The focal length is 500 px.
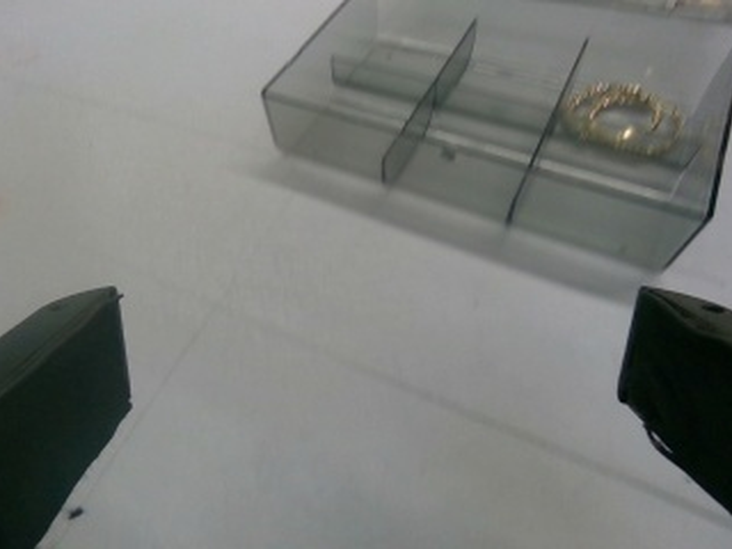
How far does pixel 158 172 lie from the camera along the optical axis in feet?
0.860

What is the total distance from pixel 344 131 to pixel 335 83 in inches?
2.88

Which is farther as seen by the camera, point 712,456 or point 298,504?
point 298,504

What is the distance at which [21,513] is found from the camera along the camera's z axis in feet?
0.191

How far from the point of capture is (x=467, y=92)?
281 mm

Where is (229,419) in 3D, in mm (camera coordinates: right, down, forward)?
(-52, 56, 187)

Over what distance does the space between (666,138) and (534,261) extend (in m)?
0.099

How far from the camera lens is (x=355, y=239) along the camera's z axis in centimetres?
23.1

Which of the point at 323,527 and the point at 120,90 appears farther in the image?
the point at 120,90

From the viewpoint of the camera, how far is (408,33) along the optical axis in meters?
0.310

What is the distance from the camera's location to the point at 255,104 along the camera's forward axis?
289 millimetres

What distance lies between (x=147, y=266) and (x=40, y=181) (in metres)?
0.099

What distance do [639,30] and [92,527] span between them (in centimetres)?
32.4

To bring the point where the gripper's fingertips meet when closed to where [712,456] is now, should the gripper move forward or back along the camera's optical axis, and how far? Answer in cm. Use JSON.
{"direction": "back", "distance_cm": 3.7}

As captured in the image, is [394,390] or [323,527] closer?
[323,527]

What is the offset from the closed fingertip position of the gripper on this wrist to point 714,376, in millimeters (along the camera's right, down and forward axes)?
(50, 8, -38)

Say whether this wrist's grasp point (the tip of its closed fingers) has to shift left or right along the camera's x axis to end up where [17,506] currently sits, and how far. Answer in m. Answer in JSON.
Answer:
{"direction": "left", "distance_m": 0.042}

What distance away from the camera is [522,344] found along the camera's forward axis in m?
0.200

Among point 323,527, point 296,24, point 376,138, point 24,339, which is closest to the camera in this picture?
point 24,339

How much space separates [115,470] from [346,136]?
0.168 m

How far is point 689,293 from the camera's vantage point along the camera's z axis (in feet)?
0.686

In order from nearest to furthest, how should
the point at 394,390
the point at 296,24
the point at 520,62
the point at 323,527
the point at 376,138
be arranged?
the point at 323,527, the point at 394,390, the point at 376,138, the point at 520,62, the point at 296,24

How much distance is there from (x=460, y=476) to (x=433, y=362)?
1.68 inches

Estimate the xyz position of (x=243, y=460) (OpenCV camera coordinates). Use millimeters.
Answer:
(-45, 68, 179)

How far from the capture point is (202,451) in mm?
181

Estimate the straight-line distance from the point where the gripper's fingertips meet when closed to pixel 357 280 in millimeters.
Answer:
106

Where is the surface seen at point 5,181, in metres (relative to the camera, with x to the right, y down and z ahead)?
(-0.205, -0.053, 0.266)
